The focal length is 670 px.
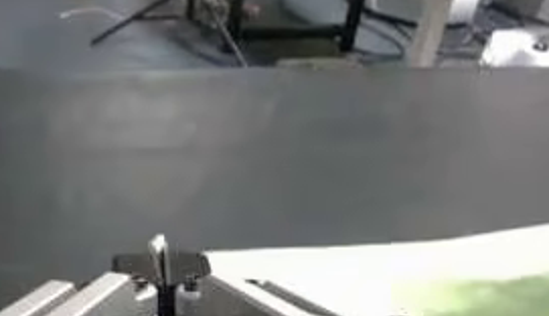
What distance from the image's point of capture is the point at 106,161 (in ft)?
1.45

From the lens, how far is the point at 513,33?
7.792 ft

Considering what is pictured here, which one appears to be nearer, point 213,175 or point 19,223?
point 19,223

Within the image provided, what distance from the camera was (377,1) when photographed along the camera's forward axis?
117.59 inches

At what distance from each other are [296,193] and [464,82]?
26.7 cm

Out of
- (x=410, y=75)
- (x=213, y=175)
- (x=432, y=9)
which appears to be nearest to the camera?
(x=213, y=175)

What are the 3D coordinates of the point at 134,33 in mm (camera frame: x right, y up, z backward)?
(-542, 483, -2522)

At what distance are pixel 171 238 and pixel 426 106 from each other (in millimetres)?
289

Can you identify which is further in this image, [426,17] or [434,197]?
[426,17]

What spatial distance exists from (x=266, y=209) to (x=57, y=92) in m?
0.20

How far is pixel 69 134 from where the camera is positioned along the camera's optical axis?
1.505 ft

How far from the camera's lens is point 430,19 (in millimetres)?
1931

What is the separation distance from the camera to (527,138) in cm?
58.0

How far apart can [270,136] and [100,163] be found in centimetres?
13.4

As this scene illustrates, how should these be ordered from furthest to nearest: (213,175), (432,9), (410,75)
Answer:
(432,9)
(410,75)
(213,175)

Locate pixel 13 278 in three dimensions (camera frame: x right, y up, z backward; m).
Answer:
(-0.138, -0.065, -0.341)

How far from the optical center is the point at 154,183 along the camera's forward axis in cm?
43.5

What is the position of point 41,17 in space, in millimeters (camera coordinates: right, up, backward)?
(-936, 566, -2544)

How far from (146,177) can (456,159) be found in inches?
9.34

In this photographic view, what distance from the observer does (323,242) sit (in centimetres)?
42.1

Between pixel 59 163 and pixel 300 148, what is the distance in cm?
17.6

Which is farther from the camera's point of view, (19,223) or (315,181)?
(315,181)

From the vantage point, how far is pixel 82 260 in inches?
14.31
